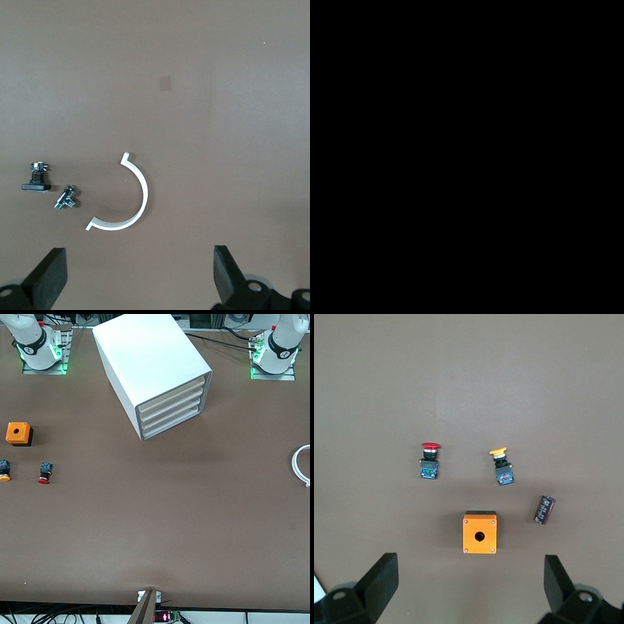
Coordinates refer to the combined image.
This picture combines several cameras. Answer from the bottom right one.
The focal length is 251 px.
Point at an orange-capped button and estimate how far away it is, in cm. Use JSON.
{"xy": [501, 466], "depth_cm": 55.5}
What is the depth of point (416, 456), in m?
0.575
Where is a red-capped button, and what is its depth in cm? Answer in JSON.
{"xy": [430, 460], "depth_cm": 55.8}
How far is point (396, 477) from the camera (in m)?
0.583
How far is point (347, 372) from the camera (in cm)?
55.0
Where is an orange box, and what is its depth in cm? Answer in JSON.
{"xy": [479, 533], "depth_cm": 55.8}
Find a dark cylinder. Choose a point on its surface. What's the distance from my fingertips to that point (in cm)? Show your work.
Where the fingertips would meet: pixel (473, 560), depth ≈ 16.4 cm
Dark cylinder: pixel (544, 509), depth ≈ 56.3 cm
Forward = object depth − fingertip depth = 56.3 − 16.4 = 39.9 cm
Right of the fingertips ≈ 13.3 cm
Down from the fingertips ≈ 2.9 cm
Straight-line distance = √(forward² + right² + down²) = √(39.9² + 13.3² + 2.9²) = 42.2 cm
